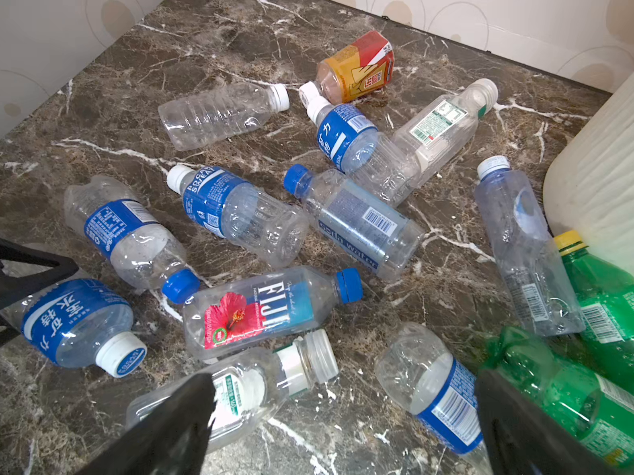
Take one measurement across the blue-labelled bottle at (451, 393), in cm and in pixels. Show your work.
True span ~ 5.4 cm
Edges: (424, 425), (470, 372)
Span in pixels = sqrt((470 - 424)**2 + (425 - 372)**2) = 70 px
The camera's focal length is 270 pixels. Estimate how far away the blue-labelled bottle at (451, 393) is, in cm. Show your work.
Depth = focal length * true span / span in pixels = 270 * 5.4 / 70 = 20.8 cm
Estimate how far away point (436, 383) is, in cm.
21.3
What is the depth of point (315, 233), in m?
0.323
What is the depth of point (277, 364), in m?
0.228
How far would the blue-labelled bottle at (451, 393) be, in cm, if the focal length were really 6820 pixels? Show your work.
Depth = focal length * true span / span in pixels = 6820 * 5.4 / 70 = 526.1 cm
